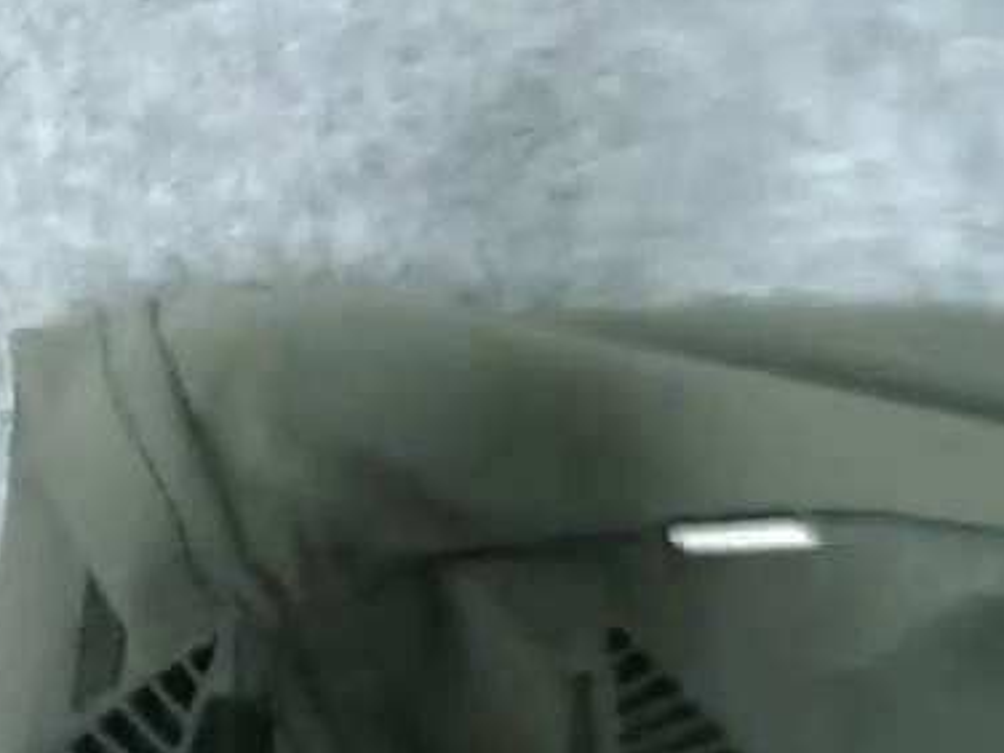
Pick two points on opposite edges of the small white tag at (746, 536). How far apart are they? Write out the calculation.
Real size ≈ 1.8 cm
Opposite edges: (668, 541), (818, 533)
Apparent size = sqrt((818 - 668)^2 + (541 - 533)^2) = 150 px
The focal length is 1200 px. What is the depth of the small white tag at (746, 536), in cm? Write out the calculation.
Depth = focal length * real size / apparent size = 1200 * 1.8 / 150 = 14.4 cm
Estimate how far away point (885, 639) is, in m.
0.146
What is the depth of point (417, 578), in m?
0.153
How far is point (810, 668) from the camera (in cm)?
14.6
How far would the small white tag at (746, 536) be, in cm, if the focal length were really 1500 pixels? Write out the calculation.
Depth = focal length * real size / apparent size = 1500 * 1.8 / 150 = 18.0 cm
